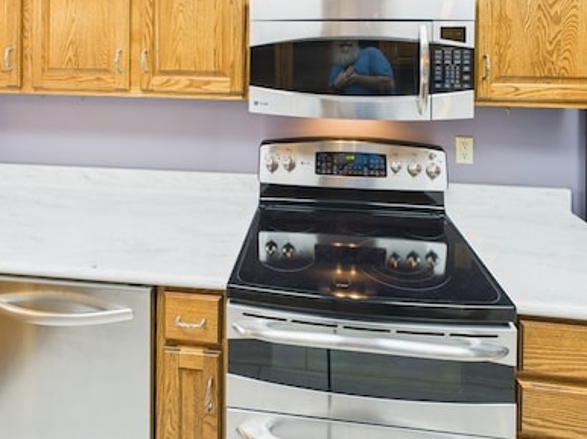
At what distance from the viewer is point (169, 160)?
2.64m

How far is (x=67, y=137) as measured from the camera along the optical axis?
269 cm

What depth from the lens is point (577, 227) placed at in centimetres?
226

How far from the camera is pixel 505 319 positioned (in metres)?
1.56

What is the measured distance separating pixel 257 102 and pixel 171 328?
0.82 meters

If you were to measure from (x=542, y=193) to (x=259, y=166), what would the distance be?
1.02 metres

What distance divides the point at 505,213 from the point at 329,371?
1.12 metres

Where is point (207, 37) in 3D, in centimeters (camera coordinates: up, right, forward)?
(61, -29, 226)

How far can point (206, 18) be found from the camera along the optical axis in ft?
7.42

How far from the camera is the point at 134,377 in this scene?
1.78 m

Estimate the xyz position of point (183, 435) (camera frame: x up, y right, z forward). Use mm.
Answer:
(-583, -298, 1787)

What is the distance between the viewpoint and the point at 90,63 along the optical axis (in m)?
2.34

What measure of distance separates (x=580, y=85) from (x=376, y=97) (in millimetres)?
622

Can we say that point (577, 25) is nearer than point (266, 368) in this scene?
No

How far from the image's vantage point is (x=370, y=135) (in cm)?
250

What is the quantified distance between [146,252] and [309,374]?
60 cm

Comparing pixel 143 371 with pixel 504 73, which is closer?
pixel 143 371

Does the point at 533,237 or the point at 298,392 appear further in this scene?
the point at 533,237

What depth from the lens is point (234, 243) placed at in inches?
80.1

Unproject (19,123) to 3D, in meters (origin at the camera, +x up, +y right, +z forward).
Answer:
(0.39, -1.11, 2.71)

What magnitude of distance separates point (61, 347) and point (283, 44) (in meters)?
1.14
